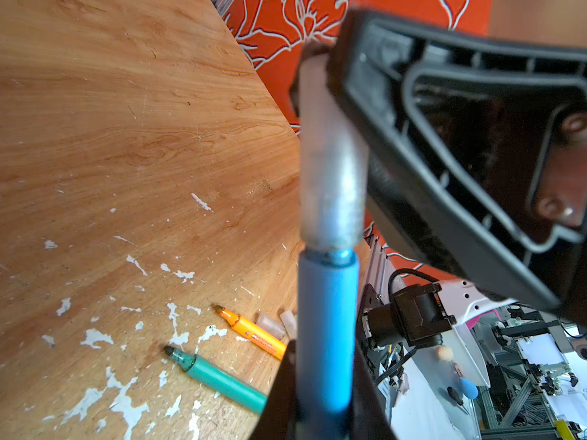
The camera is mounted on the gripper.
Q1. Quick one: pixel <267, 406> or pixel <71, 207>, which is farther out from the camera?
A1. Of the pair pixel <71, 207> and pixel <267, 406>, the one farther out is pixel <71, 207>.

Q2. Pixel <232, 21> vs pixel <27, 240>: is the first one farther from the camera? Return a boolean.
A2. True

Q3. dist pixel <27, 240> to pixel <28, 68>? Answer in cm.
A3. The estimated distance from pixel <28, 68> to pixel <27, 240> is 16.0 centimeters.

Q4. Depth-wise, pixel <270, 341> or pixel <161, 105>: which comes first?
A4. Of pixel <270, 341> and pixel <161, 105>, the camera is closer to pixel <270, 341>.

